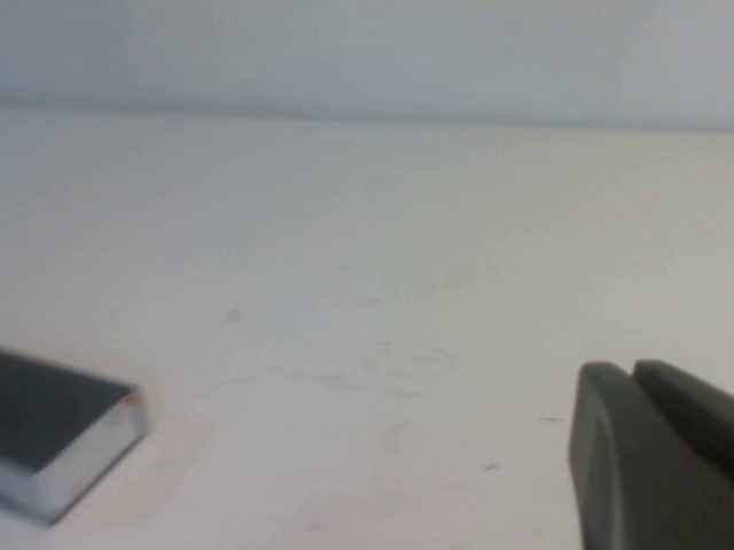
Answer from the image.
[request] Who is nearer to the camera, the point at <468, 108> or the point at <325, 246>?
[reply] The point at <325, 246>
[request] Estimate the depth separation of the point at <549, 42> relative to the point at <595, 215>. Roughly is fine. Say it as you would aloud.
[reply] Ten centimetres
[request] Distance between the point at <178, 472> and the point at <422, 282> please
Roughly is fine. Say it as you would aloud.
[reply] Twenty-four centimetres
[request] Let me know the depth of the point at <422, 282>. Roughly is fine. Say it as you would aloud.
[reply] Fifty-four centimetres
